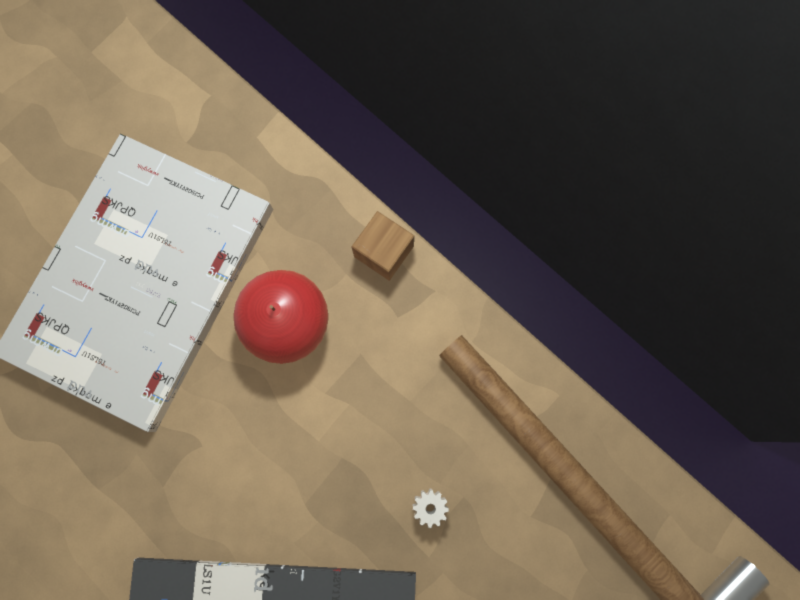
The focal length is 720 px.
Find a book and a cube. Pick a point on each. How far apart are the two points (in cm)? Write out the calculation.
Book: at (135, 283), depth ≈ 57.9 cm
Cube: at (383, 245), depth ≈ 56.6 cm
Offset across the image ≈ 20.2 cm
Depth offset = 57.9 - 56.6 = 1.3 cm
Straight-line distance = sqrt(offset across the image^2 + depth offset^2) = sqrt(20.2^2 + 1.3^2) = 20.2 cm
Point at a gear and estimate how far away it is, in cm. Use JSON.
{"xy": [433, 514], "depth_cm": 54.4}
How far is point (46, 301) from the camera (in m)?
0.58
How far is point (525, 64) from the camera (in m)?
0.98
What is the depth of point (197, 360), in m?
0.59
